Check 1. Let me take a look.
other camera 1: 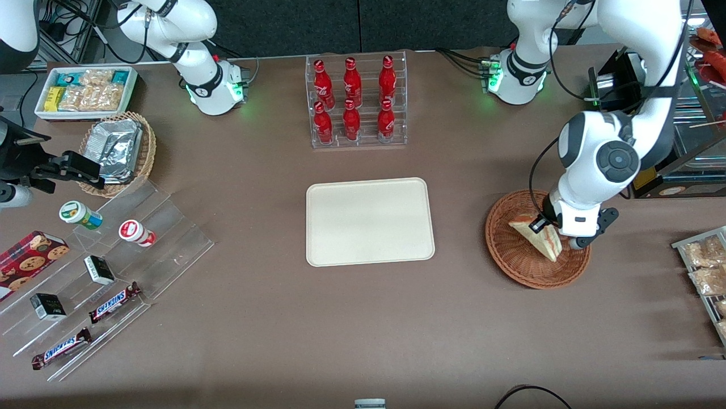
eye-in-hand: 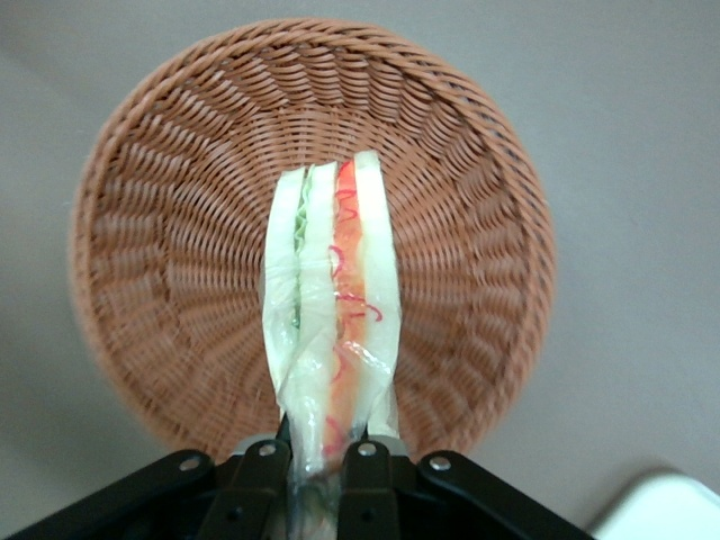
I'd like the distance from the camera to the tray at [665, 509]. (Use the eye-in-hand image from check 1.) Approximately 32.8 centimeters
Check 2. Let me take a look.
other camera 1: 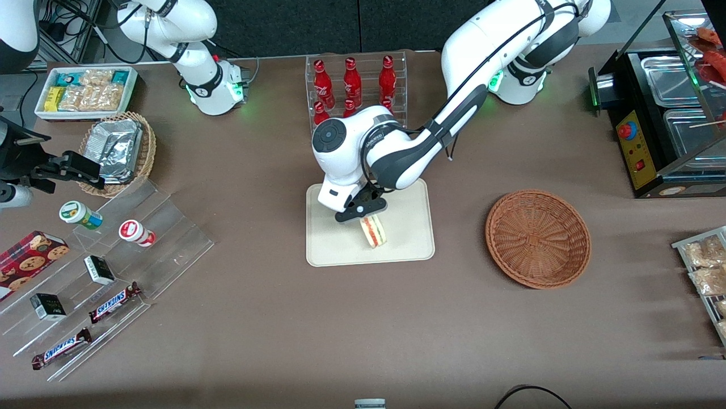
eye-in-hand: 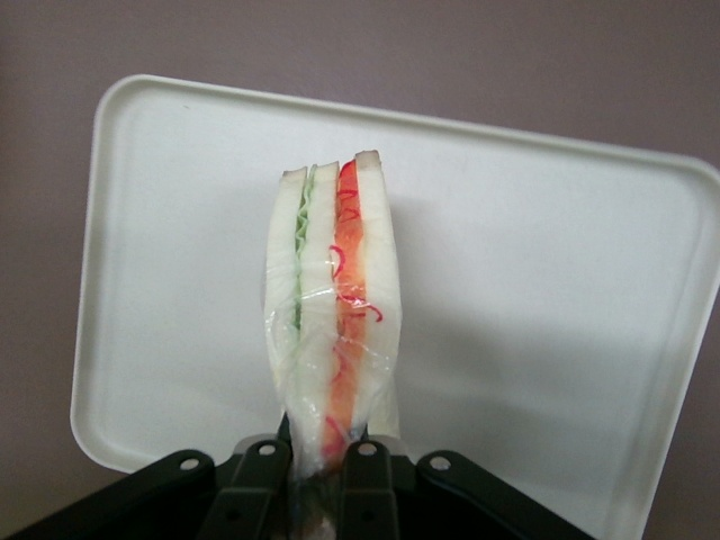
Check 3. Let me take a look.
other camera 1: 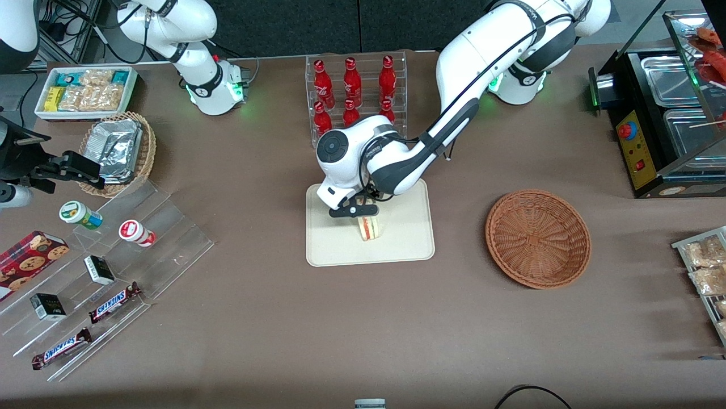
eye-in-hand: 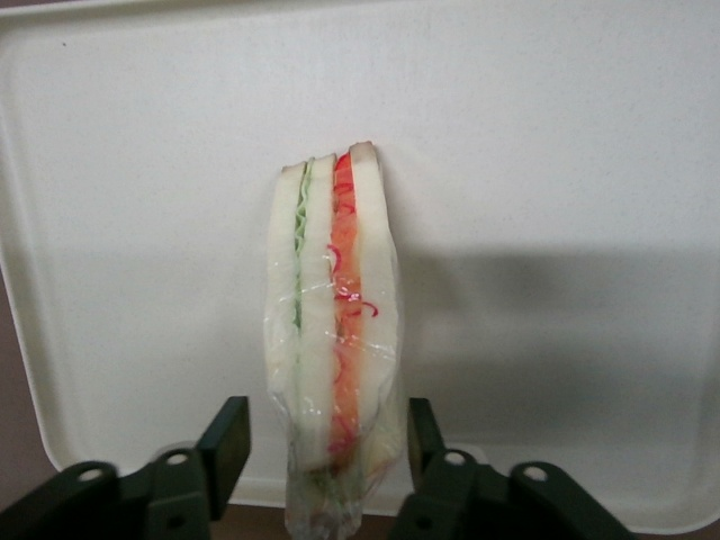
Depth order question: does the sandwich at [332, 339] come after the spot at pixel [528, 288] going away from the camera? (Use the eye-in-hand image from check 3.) No
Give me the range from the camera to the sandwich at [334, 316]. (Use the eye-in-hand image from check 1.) Approximately 15.4 centimeters
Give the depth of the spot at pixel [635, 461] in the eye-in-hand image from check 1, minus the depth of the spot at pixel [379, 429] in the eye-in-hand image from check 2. 18.1 centimeters
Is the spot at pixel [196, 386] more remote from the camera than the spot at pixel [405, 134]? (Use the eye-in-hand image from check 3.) Yes
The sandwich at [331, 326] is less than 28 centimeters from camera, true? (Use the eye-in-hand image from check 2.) Yes
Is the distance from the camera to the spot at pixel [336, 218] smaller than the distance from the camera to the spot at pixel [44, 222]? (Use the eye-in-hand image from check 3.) Yes
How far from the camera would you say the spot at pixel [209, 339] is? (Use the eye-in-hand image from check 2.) Approximately 29.5 centimeters
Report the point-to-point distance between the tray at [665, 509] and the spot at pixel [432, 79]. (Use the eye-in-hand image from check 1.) Approximately 35.3 centimeters
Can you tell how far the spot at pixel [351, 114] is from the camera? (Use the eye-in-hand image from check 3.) Approximately 20.4 centimeters
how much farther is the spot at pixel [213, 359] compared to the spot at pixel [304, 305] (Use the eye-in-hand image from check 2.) Approximately 13.8 centimeters
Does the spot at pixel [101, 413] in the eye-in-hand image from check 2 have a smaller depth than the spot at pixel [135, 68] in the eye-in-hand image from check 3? No
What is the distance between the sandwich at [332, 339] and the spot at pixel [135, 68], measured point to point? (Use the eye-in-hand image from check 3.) Approximately 17.2 centimeters
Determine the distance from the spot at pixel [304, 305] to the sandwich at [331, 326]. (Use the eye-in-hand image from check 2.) Approximately 1.3 centimeters
